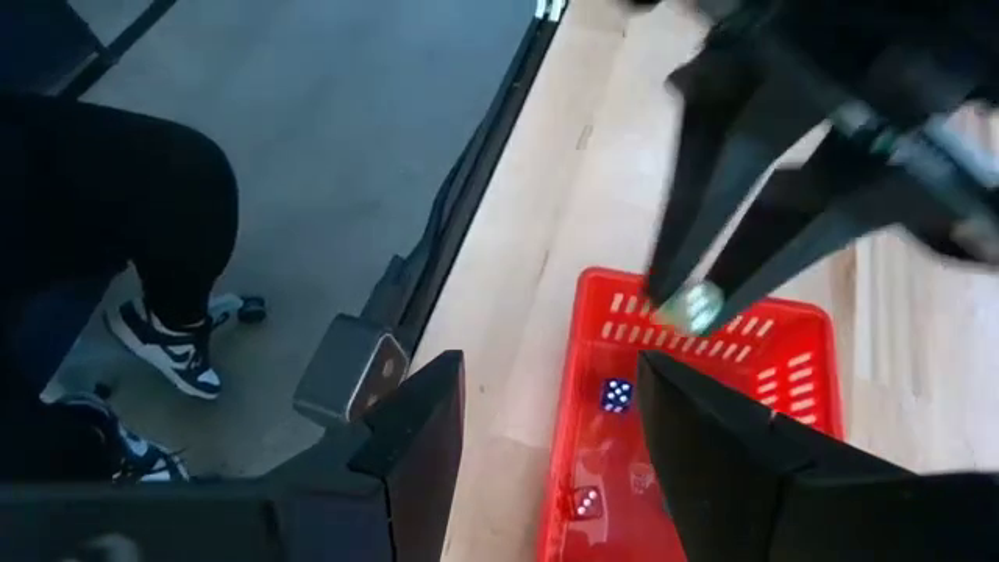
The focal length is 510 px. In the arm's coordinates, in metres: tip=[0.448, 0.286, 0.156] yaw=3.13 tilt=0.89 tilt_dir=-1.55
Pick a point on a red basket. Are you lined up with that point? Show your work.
Red basket: pixel (768, 353)
Where the gripper would land, going straight down: (547, 459)
Offset right in the picture ≈ 0.112 m
Offset up in the picture ≈ 0.056 m
Picture right, in the arm's axes = (cos(yaw), sin(yaw)) = (cos(3.13), sin(3.13)) = (-1.000, 0.012)
Picture up, in the arm's axes = (-sin(yaw), cos(yaw)) = (-0.012, -1.000)
Move = offset right * picture right + offset up * picture up = 0.112 * (-1.000, 0.012) + 0.056 * (-0.012, -1.000) = (-0.113, -0.055) m
Target = tip + move = (0.448, 0.286) + (-0.113, -0.055) = (0.335, 0.231) m
Length of the move = sqrt((-0.113)^2 + (-0.055)^2) = 0.126 m
Lined up (within 0.02 m)? 0.126 >= 0.02, so no
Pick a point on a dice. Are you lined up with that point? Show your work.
Dice: pixel (587, 501)
Where the gripper would land, going straight down: (547, 459)
Offset right in the picture ≈ 0.019 m
Offset up in the picture ≈ -0.010 m
Picture right, in the arm's axes = (cos(yaw), sin(yaw)) = (cos(3.13), sin(3.13)) = (-1.000, 0.012)
Picture up, in the arm's axes = (-sin(yaw), cos(yaw)) = (-0.012, -1.000)
Move = offset right * picture right + offset up * picture up = 0.019 * (-1.000, 0.012) + (-0.010) * (-0.012, -1.000) = (-0.019, 0.010) m
Target = tip + move = (0.448, 0.286) + (-0.019, 0.010) = (0.429, 0.296) m
Length of the move = sqrt((-0.019)^2 + 0.010^2) = 0.021 m
Lined up (within 0.02 m)? 0.021 >= 0.02, so no
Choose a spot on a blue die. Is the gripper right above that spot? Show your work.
Blue die: pixel (615, 397)
Where the gripper would land, going straight down: (547, 459)
Offset right in the picture ≈ 0.036 m
Offset up in the picture ≈ 0.037 m
Picture right, in the arm's axes = (cos(yaw), sin(yaw)) = (cos(3.13), sin(3.13)) = (-1.000, 0.012)
Picture up, in the arm's axes = (-sin(yaw), cos(yaw)) = (-0.012, -1.000)
Move = offset right * picture right + offset up * picture up = 0.036 * (-1.000, 0.012) + 0.037 * (-0.012, -1.000) = (-0.036, -0.037) m
Target = tip + move = (0.448, 0.286) + (-0.036, -0.037) = (0.412, 0.249) m
Length of the move = sqrt((-0.036)^2 + (-0.037)^2) = 0.052 m
Lined up (within 0.02 m)? 0.052 >= 0.02, so no
